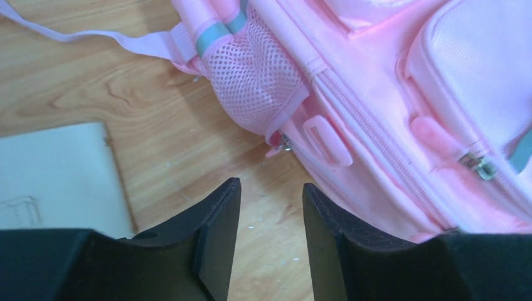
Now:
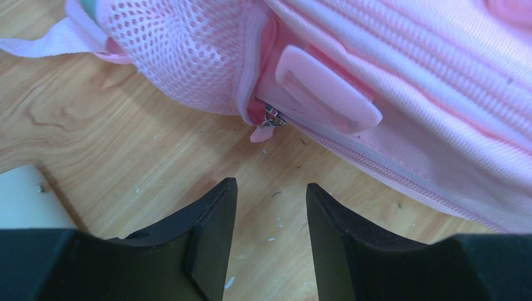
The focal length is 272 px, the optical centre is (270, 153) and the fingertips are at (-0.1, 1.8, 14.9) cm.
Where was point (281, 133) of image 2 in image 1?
[278, 154]
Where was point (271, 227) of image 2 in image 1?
[253, 219]
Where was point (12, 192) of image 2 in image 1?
[86, 139]
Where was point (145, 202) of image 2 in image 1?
[170, 174]
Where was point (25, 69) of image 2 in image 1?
[115, 54]
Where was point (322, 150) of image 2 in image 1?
[303, 174]
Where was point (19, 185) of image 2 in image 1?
[92, 135]
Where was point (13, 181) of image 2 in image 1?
[88, 132]
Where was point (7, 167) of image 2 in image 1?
[81, 119]
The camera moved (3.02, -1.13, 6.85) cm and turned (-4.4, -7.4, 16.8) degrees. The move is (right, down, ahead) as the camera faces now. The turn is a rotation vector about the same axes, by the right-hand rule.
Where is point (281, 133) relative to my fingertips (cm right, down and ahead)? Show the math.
Same point in image 1: (278, 154)
Lens distortion: small
Without the rotation = (278, 154) rotated by (4.4, 7.4, -16.8) degrees = (310, 126)
Parallax in x = 310 - 281 = 29 px
Pixels from centre = 310 - 270 = 40 px
Depth = (focal length · move right - pixels from centre · move ahead) / parallax = (272 · 3.02 - 40 · 6.85) / 29 = (821.44 - 274) / 29 = 547.44 / 29 = 18.9 cm
Right of the camera = (x - centre x) · depth / focal length = (281 - 270) · 18.9 / 272 = 0.8 cm
Down from the camera = (y - centre y) · depth / focal length = (133 - 153) · 18.9 / 272 = -1.4 cm
Offset = (right, down, depth) - fingertips = (0.8, -1.4, 18.9) - (-0.1, 1.8, 14.9) = (0.9, -3.2, 4.0) cm
Would the fingertips close on that exact spot? no
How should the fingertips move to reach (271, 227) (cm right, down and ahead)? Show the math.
Same point in image 1: (253, 219)
Lens distortion: small
Without the rotation = (253, 219) rotated by (4.4, 7.4, -16.8) degrees = (304, 195)
Parallax in x = 304 - 271 = 33 px
Pixels from centre = 304 - 270 = 34 px
Depth = (focal length · move right - pixels from centre · move ahead) / parallax = (272 · 3.02 - 34 · 6.85) / 33 = (821.44 - 232.9) / 33 = 588.54 / 33 = 17.8 cm
Right of the camera = (x - centre x) · depth / focal length = (271 - 270) · 17.8 / 272 = 0.1 cm
Down from the camera = (y - centre y) · depth / focal length = (227 - 153) · 17.8 / 272 = 4.8 cm
Offset = (right, down, depth) - fingertips = (0.1, 4.8, 17.8) - (-0.1, 1.8, 14.9) = (0.2, 3.0, 2.9) cm
Would the fingertips close on that exact spot? no
